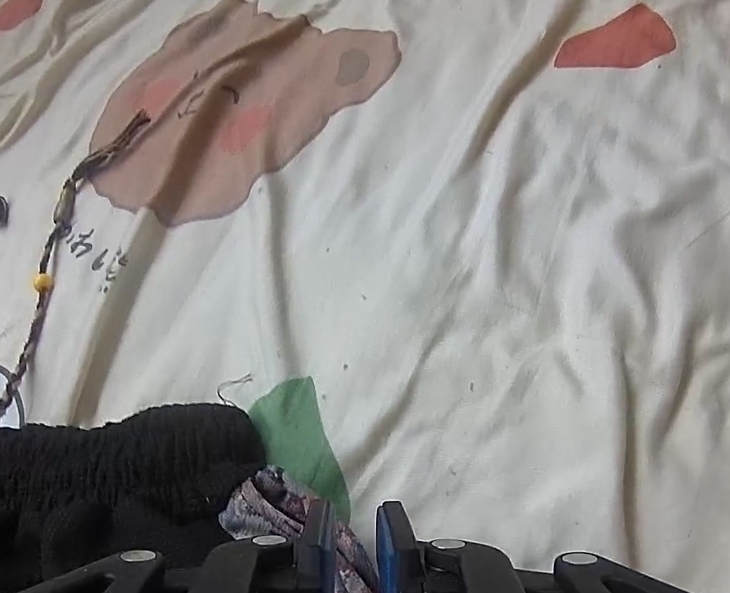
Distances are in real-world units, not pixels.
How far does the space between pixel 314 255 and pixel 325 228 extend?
1.6cm

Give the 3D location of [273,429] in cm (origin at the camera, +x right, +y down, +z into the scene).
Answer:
(-3.7, 5.3, 23.7)

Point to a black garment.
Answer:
(40, 471)

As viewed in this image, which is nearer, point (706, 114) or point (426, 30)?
point (706, 114)

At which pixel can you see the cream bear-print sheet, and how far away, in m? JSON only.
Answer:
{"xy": [528, 226], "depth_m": 0.258}

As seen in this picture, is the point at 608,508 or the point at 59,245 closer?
the point at 608,508

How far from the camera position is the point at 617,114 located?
28.1cm

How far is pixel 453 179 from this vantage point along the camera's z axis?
28.2 cm

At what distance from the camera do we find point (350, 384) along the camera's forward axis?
240mm

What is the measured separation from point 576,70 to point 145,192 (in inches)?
9.94

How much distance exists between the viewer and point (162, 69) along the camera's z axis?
41.0cm

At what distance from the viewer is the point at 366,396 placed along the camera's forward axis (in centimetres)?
23.6

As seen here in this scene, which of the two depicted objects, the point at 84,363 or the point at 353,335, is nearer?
the point at 353,335

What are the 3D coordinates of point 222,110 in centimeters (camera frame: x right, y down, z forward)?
(-8.7, -11.6, 35.7)

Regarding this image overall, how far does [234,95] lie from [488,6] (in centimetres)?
17.0

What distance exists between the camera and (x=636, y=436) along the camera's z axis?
19.8 centimetres

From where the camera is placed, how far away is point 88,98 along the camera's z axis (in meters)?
0.42

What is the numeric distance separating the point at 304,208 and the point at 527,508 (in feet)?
0.58

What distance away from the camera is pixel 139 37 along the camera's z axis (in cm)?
44.5
